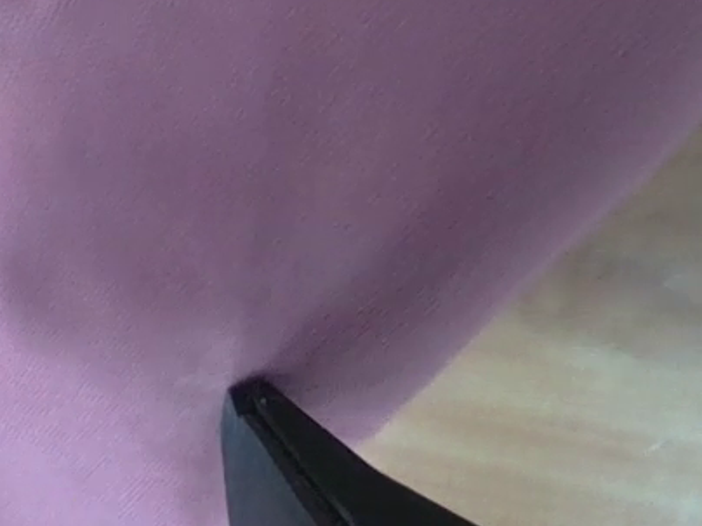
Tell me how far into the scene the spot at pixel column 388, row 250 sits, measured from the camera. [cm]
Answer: 14.5
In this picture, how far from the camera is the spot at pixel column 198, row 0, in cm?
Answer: 12.8
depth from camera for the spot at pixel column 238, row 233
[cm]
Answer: 14.8
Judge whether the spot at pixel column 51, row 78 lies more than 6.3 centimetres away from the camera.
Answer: yes
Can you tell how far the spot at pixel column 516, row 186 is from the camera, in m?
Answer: 0.137
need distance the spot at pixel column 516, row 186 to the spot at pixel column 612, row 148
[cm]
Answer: 1.1
